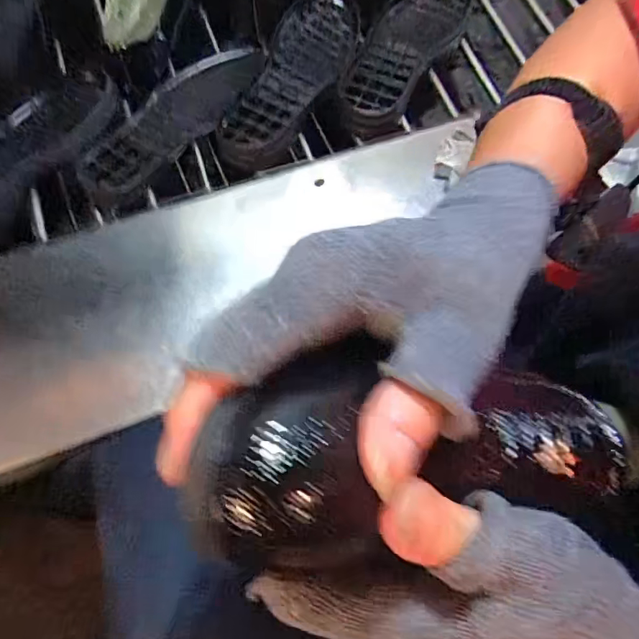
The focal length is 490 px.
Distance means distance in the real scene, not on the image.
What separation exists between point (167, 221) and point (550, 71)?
1.225 ft

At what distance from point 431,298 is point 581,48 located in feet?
0.832

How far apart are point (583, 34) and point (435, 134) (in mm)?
258

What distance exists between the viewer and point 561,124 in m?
0.283

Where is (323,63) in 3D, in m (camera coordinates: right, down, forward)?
(0.004, -0.317, 0.646)

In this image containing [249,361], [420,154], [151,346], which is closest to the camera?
[249,361]

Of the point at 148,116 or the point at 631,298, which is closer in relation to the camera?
the point at 631,298

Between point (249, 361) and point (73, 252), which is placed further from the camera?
point (73, 252)

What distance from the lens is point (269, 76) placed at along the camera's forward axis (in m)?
0.628

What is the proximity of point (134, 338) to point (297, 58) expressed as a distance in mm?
408

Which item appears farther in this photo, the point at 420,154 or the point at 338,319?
the point at 420,154

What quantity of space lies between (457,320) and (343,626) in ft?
0.396

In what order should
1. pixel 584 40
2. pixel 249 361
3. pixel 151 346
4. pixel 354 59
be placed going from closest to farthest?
pixel 249 361
pixel 584 40
pixel 151 346
pixel 354 59

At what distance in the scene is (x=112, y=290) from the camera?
49.9 centimetres

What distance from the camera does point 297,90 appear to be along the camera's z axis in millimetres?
633

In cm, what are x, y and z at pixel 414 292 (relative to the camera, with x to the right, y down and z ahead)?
(3.4, -0.9, 17.7)

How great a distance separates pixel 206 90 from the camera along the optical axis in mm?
628

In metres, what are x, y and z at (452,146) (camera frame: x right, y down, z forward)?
(0.147, -0.188, 0.567)

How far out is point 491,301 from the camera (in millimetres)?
182

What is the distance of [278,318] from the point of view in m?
0.160

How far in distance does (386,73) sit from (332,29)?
92mm

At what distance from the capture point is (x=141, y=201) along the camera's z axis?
57.1 cm

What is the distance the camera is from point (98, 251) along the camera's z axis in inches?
20.10
